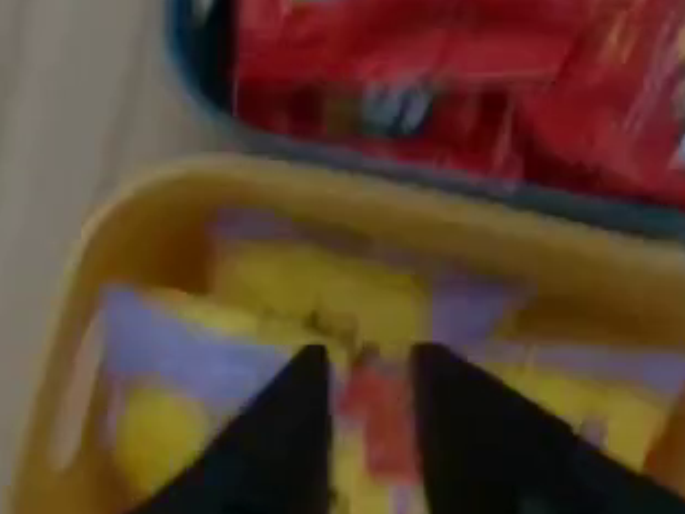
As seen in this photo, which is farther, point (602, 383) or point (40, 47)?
point (40, 47)

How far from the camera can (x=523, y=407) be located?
0.08 m

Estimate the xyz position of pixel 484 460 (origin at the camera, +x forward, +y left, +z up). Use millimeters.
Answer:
(74, -14, -21)

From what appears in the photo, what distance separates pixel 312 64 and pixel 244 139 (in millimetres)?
23

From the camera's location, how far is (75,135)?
20.1 cm

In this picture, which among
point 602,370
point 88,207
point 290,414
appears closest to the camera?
point 290,414

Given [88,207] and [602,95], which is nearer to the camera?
[602,95]

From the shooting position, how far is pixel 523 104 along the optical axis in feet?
0.50

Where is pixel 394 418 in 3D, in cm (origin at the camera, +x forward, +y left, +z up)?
(15.3, -1.1, -3.4)

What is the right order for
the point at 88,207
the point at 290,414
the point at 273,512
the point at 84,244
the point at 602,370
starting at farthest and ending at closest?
the point at 88,207 > the point at 602,370 > the point at 84,244 > the point at 290,414 > the point at 273,512

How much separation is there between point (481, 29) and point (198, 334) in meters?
0.09

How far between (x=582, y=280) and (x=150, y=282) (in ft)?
0.31

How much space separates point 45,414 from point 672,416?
0.449 feet

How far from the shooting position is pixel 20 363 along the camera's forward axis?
0.624 feet

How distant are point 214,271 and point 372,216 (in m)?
0.04

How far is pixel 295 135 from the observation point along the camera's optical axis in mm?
158

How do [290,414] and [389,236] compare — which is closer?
[290,414]

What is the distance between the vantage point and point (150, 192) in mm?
139

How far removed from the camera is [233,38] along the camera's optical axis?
159mm

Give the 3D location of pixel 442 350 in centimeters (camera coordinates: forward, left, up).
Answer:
(10.4, -1.4, -1.3)

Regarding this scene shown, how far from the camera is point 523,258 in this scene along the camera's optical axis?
151 millimetres

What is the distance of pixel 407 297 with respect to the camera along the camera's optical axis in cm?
16.0

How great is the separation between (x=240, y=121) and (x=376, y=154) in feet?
0.11
